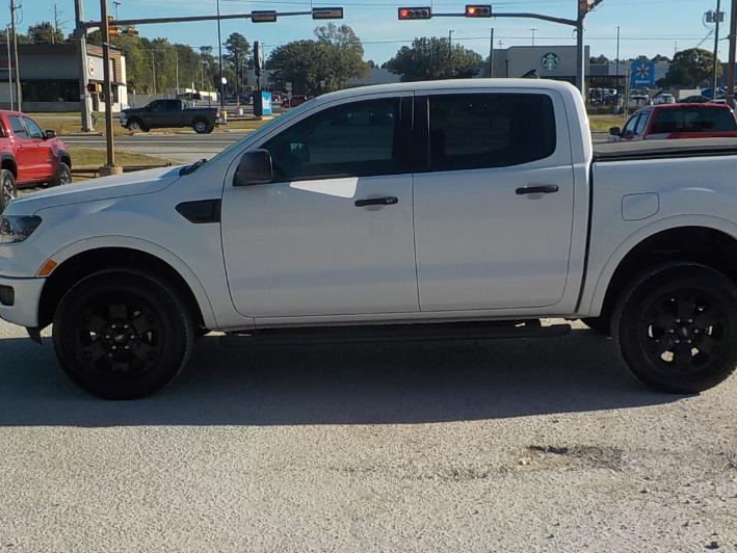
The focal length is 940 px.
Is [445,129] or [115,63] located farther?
[115,63]

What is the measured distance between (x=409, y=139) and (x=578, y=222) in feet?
3.85

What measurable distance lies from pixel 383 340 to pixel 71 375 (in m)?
1.99

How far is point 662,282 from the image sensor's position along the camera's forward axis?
19.1 ft

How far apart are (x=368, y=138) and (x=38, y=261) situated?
221cm

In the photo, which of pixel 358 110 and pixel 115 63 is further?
pixel 115 63

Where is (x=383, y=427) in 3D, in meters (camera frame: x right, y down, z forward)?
(0.09, 0.89, 5.54)

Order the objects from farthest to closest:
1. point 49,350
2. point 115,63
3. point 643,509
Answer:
point 115,63
point 49,350
point 643,509

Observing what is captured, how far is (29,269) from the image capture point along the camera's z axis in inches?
238

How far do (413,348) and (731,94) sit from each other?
31084 millimetres

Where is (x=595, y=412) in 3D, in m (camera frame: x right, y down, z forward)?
(1.38, 0.83, 5.70)

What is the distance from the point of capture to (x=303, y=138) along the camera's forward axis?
5.91 m

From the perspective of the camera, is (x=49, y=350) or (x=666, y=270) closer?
(x=666, y=270)

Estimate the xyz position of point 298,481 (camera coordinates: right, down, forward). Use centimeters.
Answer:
(-35, 103, 477)

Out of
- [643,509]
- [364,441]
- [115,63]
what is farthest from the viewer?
[115,63]

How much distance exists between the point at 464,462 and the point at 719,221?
2.28 m

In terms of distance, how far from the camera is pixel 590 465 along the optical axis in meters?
4.85

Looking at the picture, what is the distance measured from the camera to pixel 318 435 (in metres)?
5.43

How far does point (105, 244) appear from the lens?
19.5 feet

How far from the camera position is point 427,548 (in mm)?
4004

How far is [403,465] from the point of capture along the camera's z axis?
195 inches

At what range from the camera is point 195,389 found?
634 cm

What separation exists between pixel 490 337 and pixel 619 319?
0.82 metres
